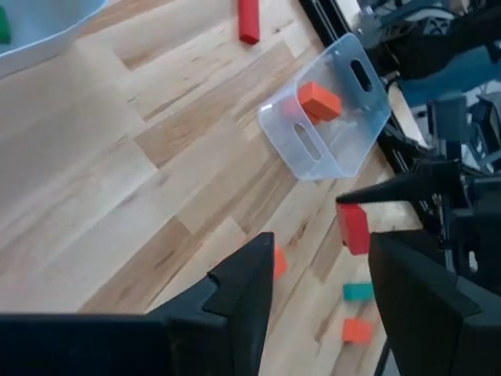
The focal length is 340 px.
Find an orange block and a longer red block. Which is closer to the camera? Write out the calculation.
Orange block: at (358, 328), depth: about 48.5 cm
Longer red block: at (251, 37), depth: about 43.9 cm
Compare the depths: 43.9 < 48.5
Answer: longer red block
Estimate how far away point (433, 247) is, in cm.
26.8
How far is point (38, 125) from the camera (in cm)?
27.3
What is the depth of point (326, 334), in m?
0.470
